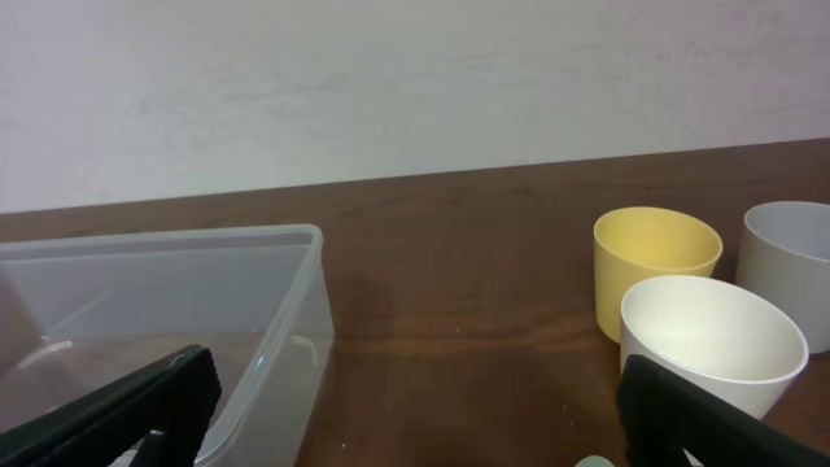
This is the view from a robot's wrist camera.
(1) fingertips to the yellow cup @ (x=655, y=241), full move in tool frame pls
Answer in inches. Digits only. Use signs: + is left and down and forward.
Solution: [-6.8, 2.3, 7.8]
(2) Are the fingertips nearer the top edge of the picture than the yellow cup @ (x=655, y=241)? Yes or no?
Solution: no
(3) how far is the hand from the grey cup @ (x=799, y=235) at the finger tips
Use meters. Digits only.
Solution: 0.331
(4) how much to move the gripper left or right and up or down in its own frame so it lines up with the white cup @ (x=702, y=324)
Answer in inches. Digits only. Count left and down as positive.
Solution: [-6.4, 2.9]
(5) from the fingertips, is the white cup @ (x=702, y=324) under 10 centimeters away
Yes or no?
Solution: no
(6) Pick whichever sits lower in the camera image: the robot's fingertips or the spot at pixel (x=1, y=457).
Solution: the spot at pixel (x=1, y=457)
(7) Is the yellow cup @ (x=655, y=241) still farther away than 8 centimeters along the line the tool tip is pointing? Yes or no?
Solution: yes
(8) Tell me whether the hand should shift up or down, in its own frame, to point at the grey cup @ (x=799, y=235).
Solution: down
